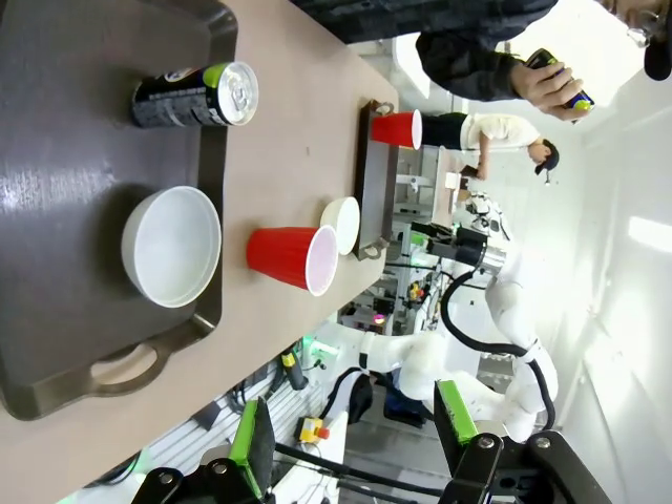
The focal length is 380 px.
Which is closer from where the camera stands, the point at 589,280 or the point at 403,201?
the point at 403,201

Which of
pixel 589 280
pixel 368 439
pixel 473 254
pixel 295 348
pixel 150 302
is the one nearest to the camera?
pixel 150 302

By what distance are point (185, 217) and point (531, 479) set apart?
36.7 cm

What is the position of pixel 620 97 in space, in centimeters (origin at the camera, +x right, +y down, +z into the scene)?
(288.8, -163.1, 284.1)

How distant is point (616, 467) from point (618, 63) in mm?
3632

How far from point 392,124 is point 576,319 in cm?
408.9

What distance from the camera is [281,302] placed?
2.143ft

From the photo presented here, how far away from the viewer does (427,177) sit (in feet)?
8.021

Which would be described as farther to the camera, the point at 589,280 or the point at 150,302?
the point at 589,280

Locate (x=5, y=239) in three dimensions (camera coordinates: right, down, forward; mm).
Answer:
(-249, -13, 209)

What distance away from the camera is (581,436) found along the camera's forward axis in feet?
9.563

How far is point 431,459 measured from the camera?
297.5 cm

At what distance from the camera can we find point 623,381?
242.9 centimetres

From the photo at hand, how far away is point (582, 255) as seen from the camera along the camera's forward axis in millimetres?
3902

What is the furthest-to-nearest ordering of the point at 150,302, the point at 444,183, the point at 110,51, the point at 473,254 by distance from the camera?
the point at 444,183 → the point at 473,254 → the point at 150,302 → the point at 110,51

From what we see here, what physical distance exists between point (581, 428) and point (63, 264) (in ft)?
13.704

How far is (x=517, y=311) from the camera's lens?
759mm

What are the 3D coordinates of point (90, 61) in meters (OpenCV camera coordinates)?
(-0.207, -0.166, 0.243)

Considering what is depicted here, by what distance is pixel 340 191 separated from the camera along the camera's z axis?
813 millimetres

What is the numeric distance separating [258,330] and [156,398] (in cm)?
22.4

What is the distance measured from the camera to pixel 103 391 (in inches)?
11.49

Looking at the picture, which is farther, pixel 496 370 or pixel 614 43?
pixel 496 370

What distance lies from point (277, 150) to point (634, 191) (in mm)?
3521
